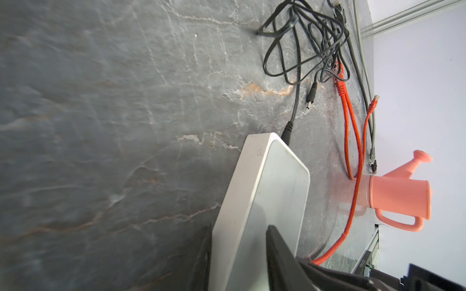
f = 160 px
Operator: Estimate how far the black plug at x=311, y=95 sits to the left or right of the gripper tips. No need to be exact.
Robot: right 10 centimeters
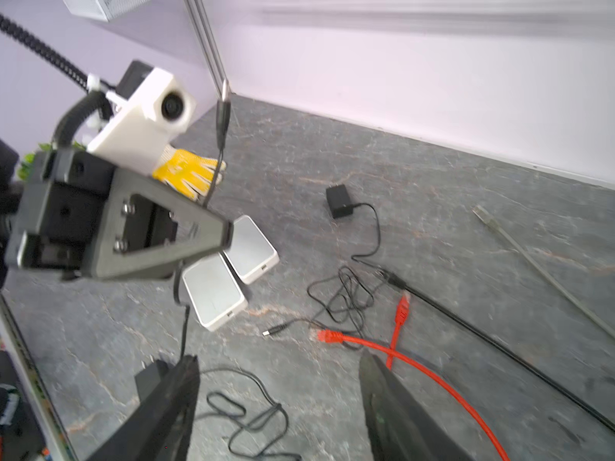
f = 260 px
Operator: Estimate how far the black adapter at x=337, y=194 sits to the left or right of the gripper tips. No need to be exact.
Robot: right 11 centimeters
